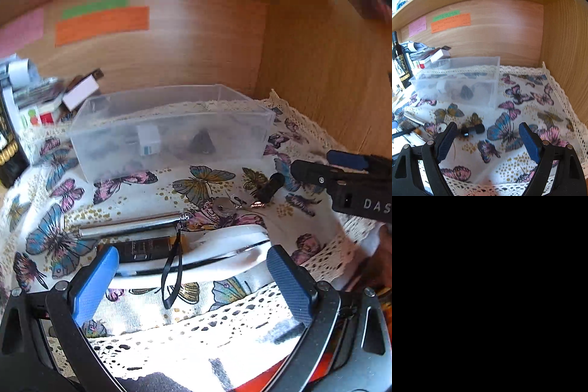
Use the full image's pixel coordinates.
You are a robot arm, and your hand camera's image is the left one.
* **the metal rod at (130,226) / the white adapter at (148,140) distance:** 96 millimeters
* **the point at (234,222) depth (from camera):** 180 millimeters
* **the point at (187,259) camera depth:** 115 millimeters
* **point-to-point distance the point at (69,106)–the point at (148,113):** 162 millimeters
